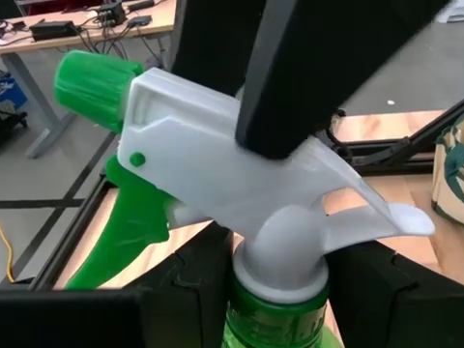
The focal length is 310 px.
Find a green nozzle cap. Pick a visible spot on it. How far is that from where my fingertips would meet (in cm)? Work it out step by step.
Where the fingertips would meet: pixel (277, 231), depth ≈ 11.0 cm
Green nozzle cap: pixel (94, 77), depth ≈ 6.4 cm
Forward = object depth − fingertip depth = 6.4 − 11.0 = -4.6 cm
Right of the fingertips ≈ -4.2 cm
Down from the fingertips ≈ -3.9 cm
Distance = √(forward² + right² + down²) = √((-4.6)² + (-4.2)² + (-3.9)²) = 7.3 cm
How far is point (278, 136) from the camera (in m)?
0.063
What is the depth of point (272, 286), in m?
0.077
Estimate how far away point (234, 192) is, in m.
0.069
